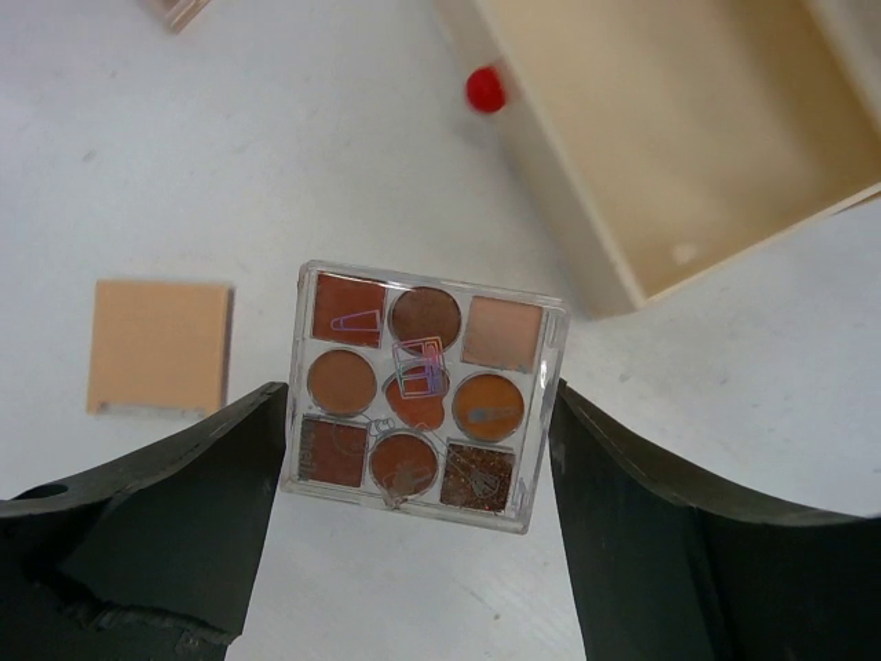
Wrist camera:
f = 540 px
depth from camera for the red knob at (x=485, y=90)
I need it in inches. It's roughly 9.5 in from the lens.
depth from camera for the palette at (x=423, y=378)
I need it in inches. It's roughly 4.8 in from the lens.
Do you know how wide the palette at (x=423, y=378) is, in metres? Roughly 0.061 m.
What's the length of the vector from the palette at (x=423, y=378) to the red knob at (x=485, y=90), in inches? I get 6.7 in.
